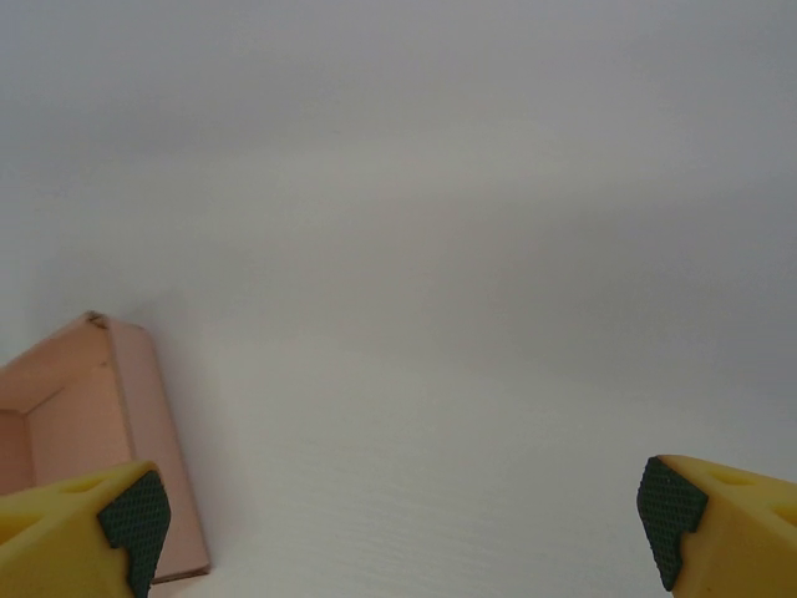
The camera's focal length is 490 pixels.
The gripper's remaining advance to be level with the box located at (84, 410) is 17 centimeters.
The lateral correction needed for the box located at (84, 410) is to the left.
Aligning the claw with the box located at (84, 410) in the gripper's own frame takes 20 centimeters left and 12 centimeters down.
